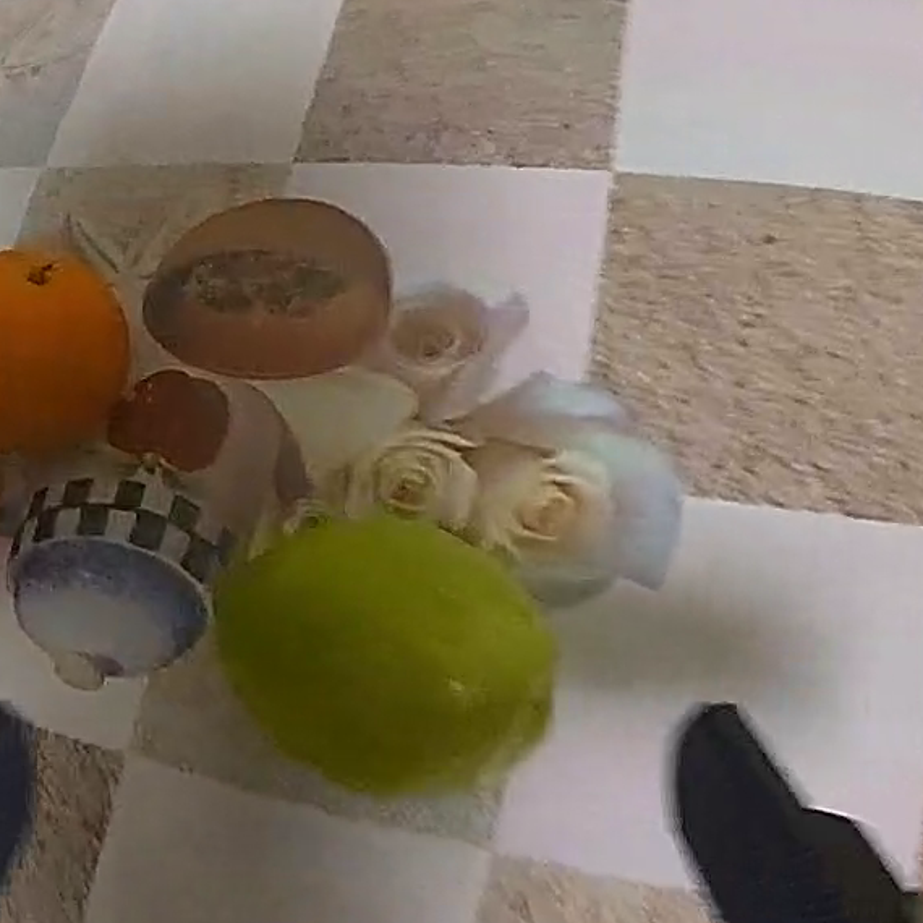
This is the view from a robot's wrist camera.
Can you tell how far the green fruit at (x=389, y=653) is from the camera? 12.9 centimetres
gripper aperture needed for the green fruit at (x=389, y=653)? 4.7 centimetres
